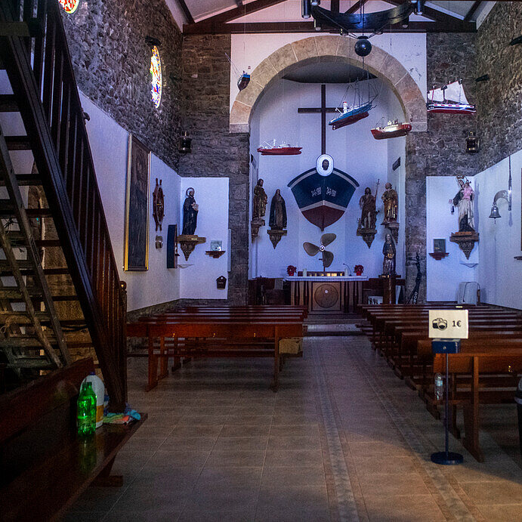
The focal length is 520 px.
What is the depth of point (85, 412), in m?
2.840
